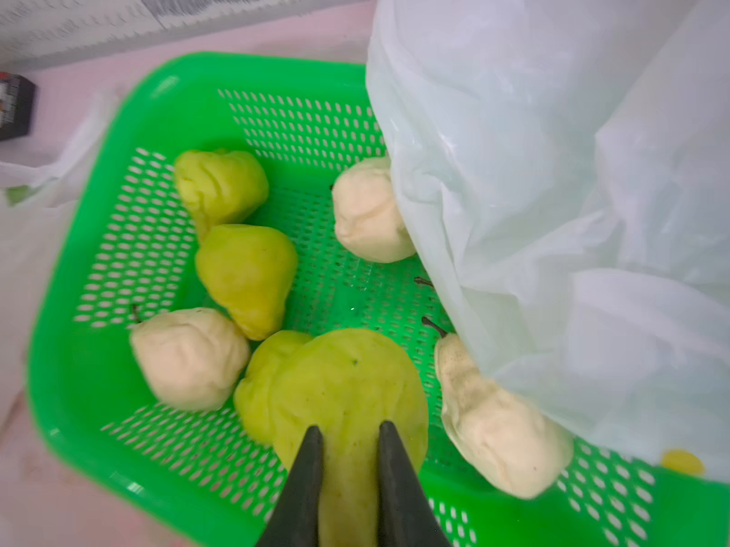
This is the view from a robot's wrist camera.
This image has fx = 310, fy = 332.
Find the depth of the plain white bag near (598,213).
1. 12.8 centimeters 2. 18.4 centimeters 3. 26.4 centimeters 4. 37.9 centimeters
1
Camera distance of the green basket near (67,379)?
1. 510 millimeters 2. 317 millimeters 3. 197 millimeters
3
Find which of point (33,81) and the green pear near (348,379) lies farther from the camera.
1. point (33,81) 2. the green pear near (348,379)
1
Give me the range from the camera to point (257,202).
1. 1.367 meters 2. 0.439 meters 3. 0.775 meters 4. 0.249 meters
4
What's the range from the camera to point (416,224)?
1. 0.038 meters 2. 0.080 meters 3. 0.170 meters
3
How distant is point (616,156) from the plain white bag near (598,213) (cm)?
2.1 centimeters
